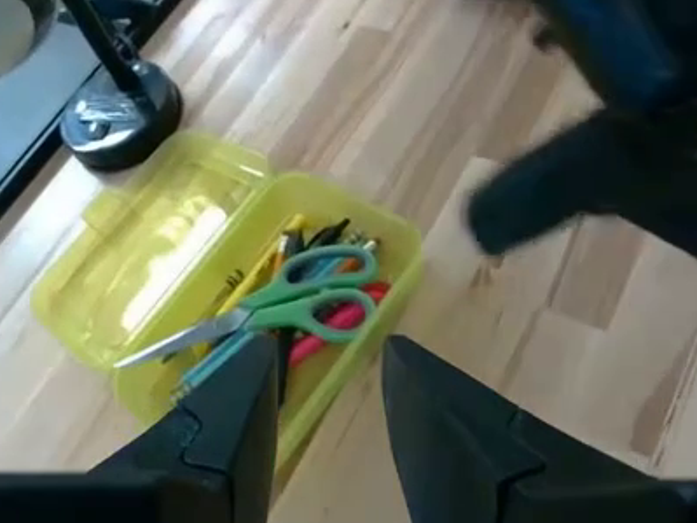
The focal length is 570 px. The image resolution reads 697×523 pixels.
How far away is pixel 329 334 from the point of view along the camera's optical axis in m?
0.390

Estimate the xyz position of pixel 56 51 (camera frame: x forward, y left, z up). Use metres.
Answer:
(2.297, 1.249, 0.900)

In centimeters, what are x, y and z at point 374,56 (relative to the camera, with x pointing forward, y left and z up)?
(54.1, -2.3, 19.3)

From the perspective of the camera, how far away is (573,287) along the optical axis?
1.288 ft

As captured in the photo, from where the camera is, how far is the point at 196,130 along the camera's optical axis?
54.8 cm

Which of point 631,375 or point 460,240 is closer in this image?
point 631,375

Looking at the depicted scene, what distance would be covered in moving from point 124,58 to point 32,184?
173 millimetres

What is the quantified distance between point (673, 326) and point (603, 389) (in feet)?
0.194

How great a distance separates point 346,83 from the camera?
533 mm

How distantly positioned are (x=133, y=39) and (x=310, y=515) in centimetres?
54.3

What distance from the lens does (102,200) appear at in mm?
524

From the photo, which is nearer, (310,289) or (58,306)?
(310,289)

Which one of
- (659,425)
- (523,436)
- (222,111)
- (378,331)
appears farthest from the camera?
(222,111)

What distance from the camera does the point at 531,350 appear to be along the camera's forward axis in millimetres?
378

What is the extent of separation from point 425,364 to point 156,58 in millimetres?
626

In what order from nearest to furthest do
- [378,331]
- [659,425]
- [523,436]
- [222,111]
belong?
[523,436], [659,425], [378,331], [222,111]

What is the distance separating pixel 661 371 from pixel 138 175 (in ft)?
1.486

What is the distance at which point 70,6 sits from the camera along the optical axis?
1.568ft

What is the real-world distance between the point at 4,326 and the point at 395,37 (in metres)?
0.454

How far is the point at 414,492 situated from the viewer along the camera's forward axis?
0.294ft

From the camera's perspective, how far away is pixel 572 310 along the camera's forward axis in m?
0.385

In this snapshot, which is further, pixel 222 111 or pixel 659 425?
pixel 222 111

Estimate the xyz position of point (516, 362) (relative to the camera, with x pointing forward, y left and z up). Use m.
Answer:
(0.375, -0.106, -0.065)
